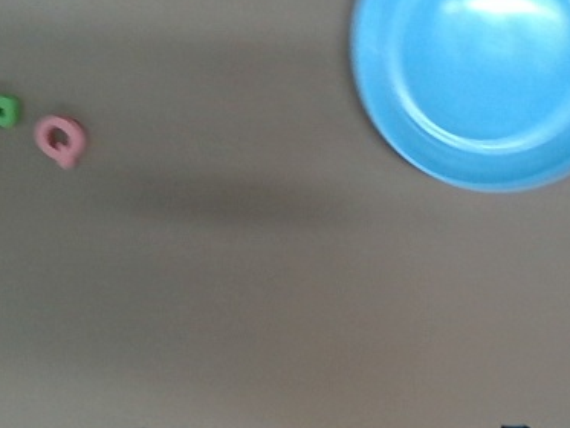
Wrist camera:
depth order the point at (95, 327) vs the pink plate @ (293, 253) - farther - not in view
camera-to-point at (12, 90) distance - 47 centimeters
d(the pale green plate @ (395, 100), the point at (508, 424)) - not found
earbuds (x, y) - no earbuds in this image
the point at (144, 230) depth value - 49 centimeters
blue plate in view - yes
